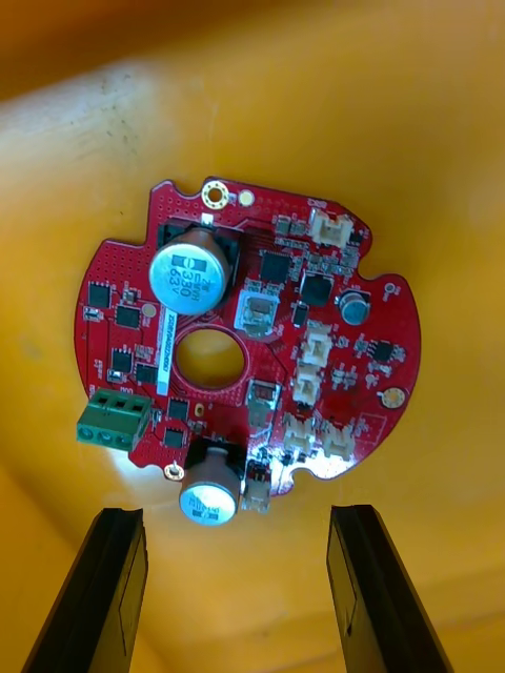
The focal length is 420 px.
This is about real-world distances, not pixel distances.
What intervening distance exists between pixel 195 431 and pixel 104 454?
0.04m

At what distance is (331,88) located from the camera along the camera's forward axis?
9.0 cm

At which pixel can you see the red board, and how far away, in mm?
(246, 346), 107 mm

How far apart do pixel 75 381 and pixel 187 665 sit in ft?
0.56

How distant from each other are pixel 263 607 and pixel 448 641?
0.310 feet

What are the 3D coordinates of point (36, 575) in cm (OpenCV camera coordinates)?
(-6.8, 8.2, 13.4)

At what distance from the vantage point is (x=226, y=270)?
0.281ft

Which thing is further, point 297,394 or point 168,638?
point 168,638

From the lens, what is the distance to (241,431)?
11.8 cm

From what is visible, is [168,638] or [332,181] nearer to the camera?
[332,181]

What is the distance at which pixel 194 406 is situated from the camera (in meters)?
0.12

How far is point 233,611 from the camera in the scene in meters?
0.18

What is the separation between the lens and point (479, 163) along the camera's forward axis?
9.9 cm

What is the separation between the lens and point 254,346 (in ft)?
0.35

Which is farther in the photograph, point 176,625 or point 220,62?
point 176,625

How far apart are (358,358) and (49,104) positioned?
0.302 ft

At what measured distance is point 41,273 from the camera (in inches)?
4.14

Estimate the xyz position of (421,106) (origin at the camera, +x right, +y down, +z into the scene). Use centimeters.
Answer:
(4.1, -5.0, 9.3)
